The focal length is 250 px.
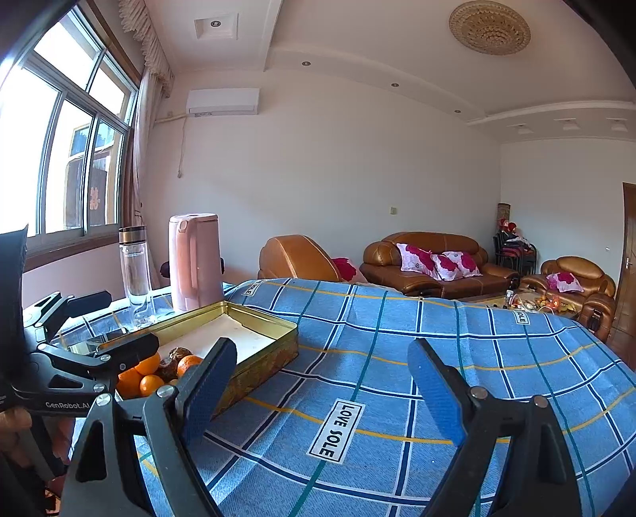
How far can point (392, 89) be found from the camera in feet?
8.083

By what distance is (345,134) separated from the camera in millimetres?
2533

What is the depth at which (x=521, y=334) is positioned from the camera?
341 mm

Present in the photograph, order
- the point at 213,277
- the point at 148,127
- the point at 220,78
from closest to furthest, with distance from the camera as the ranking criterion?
the point at 213,277
the point at 148,127
the point at 220,78

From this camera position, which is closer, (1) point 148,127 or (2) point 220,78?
(1) point 148,127

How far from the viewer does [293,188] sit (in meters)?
2.526

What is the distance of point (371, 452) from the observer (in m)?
0.195

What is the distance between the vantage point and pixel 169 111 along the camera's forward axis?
1.847 metres

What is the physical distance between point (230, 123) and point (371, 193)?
1825mm

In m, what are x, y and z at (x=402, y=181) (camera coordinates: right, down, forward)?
(1.052, -1.183, 2.871)

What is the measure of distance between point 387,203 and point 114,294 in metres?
3.014

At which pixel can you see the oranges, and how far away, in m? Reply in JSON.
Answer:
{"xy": [149, 366], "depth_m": 0.233}

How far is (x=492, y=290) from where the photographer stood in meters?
2.396

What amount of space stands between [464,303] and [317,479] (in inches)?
17.18

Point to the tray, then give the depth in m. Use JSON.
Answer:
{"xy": [258, 357], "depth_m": 0.296}

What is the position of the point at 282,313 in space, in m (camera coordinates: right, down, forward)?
(-0.080, 0.084, 0.507)

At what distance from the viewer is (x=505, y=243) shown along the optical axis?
3033 mm

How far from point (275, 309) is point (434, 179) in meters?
3.310

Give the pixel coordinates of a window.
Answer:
[60,139]

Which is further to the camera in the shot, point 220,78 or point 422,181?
point 422,181
